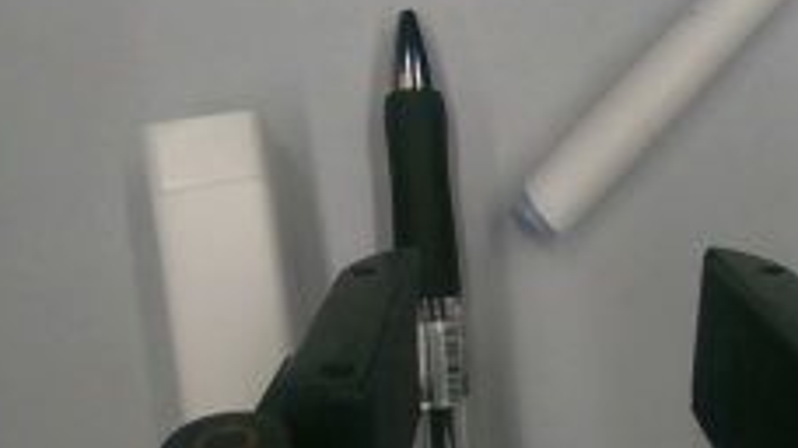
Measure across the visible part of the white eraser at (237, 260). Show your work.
True size: about 1.9 cm
Opposite edges: (164, 272), (282, 254)
Apparent size = sqrt((282 - 164)^2 + (272 - 254)^2) = 119 px
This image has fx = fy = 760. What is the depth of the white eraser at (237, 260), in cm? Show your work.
Distance = focal length * true size / apparent size = 760 * 1.9 / 119 = 12.1 cm
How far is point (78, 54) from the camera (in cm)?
14.3
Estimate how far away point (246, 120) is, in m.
0.127
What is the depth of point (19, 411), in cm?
13.8
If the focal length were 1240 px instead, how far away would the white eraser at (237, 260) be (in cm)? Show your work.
Distance = focal length * true size / apparent size = 1240 * 1.9 / 119 = 19.8 cm
